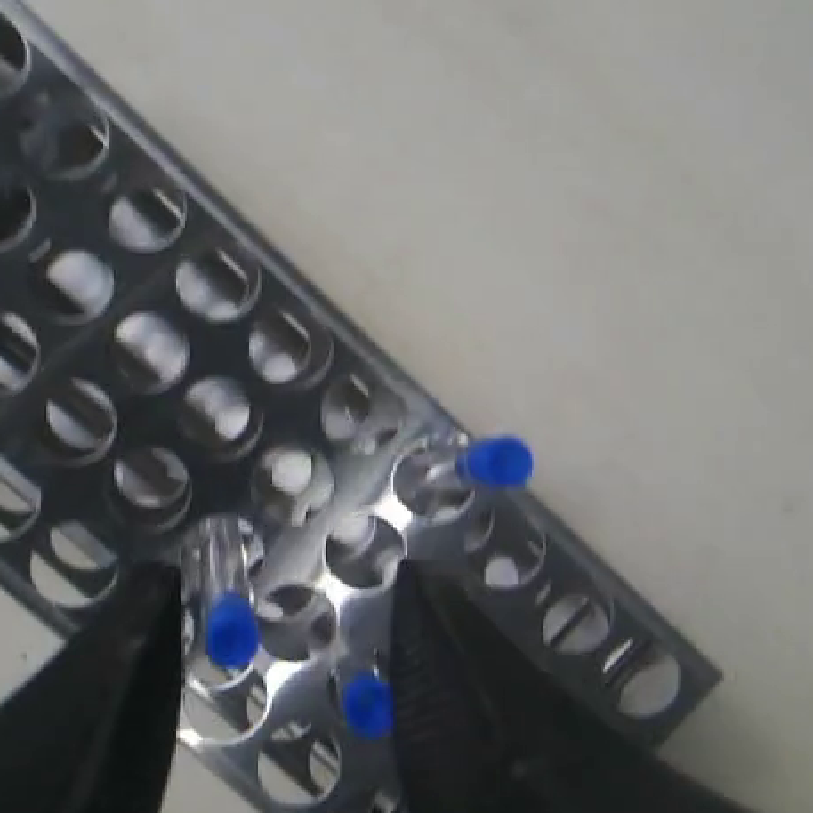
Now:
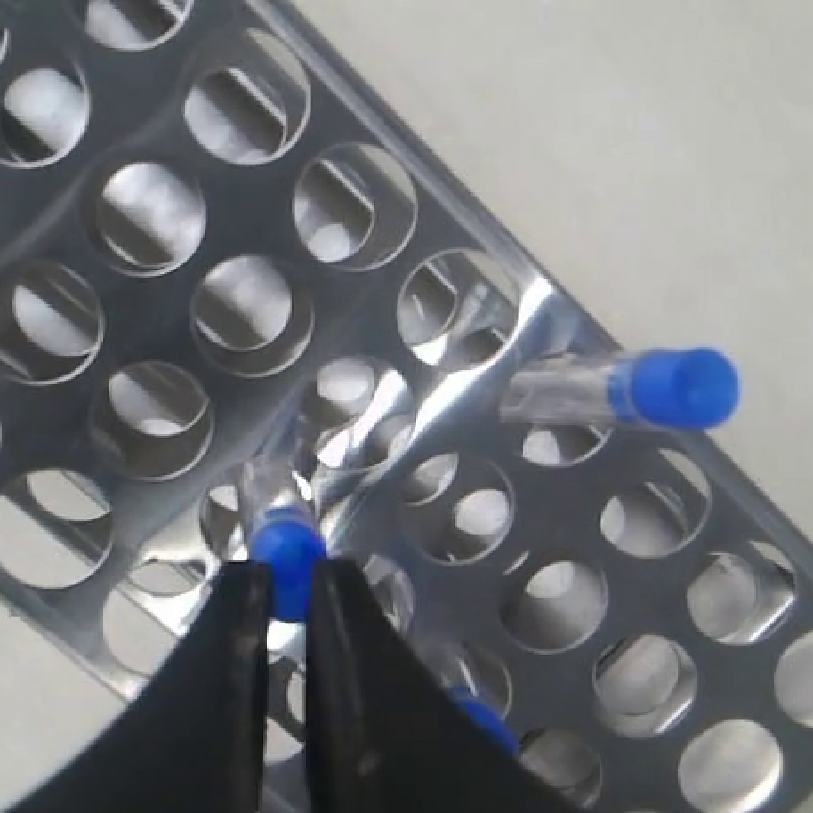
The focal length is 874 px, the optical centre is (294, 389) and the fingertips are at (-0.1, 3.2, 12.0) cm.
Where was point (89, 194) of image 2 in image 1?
[106, 336]
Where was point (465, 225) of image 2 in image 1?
[366, 360]
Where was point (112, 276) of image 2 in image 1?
[123, 391]
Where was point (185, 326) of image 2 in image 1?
[173, 426]
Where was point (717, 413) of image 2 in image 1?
[519, 478]
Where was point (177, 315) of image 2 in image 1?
[167, 418]
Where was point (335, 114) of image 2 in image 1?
[278, 289]
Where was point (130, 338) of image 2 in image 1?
[135, 433]
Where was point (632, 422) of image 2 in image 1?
[471, 486]
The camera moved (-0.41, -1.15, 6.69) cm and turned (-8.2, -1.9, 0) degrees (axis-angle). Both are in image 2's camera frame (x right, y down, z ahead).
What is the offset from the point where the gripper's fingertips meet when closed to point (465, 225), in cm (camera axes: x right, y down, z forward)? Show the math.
Same point in image 1: (366, 360)
Lens distortion: small
Corrected for the turn = (366, 360) rotated by (8.2, 1.9, 0) degrees = (397, 233)
Disparity in x = 397 - 465 = -68 px
Pixels from centre = 397 - 294 = 103 px
Depth = (focal length * move right - pixels from centre * move ahead) / disparity = (874 * (-0.41) - 103 * 6.69) / (-68) = (-358.34 - 689.07) / (-68) = -1047.41 / (-68) = 15.4 cm
Right of the camera = (x - centre x) * depth / focal length = (465 - 294) * 15.4 / 874 = 3.0 cm
Down from the camera = (y - centre y) * depth / focal length = (225 - 389) * 15.4 / 874 = -2.9 cm
Offset = (right, down, depth) - fingertips = (3.0, -2.9, 15.4) - (-0.1, 3.2, 12.0) = (3.1, -6.1, 3.4) cm
Between the fingers? no
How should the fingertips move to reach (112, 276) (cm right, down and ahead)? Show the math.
Same point in image 1: (123, 391)
Lens distortion: small
Corrected for the turn = (123, 391) rotated by (8.2, 1.9, 0) degrees = (151, 265)
Disparity in x = 151 - 112 = 39 px
Pixels from centre = 151 - 294 = -143 px
Depth = (focal length * move right - pixels from centre * move ahead) / disparity = (874 * (-0.41) - (-143) * 6.69) / 39 = (-358.34 - (-956.67)) / 39 = 598.33 / 39 = 15.3 cm
Right of the camera = (x - centre x) * depth / focal length = (112 - 294) * 15.3 / 874 = -3.2 cm
Down from the camera = (y - centre y) * depth / focal length = (276 - 389) * 15.3 / 874 = -2.0 cm
Offset = (right, down, depth) - fingertips = (-3.2, -2.0, 15.3) - (-0.1, 3.2, 12.0) = (-3.1, -5.2, 3.3) cm
Between the fingers? no
